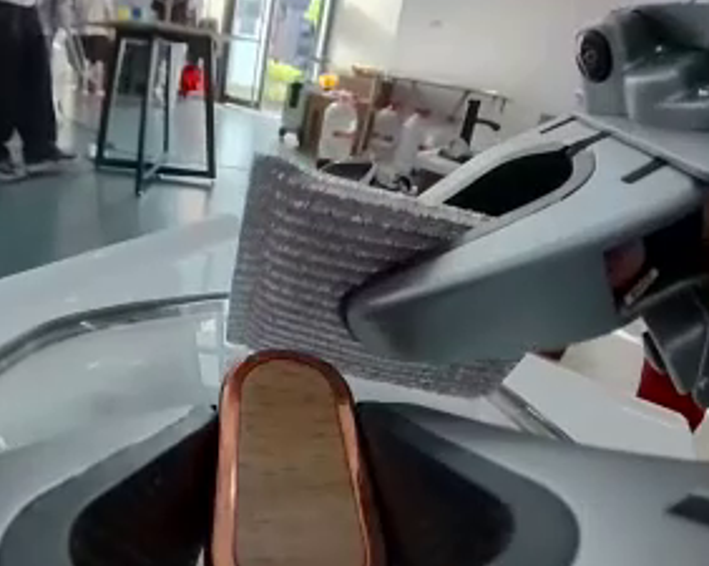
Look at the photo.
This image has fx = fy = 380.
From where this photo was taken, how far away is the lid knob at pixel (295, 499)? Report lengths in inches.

3.7 inches.

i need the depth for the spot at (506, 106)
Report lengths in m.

2.859 meters.

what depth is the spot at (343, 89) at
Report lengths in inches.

118.1 inches.

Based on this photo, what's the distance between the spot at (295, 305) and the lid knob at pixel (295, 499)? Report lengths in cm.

5.8 centimeters.

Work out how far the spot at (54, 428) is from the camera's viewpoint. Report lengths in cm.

13.4 centimeters.

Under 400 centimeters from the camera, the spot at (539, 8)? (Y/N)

Y.

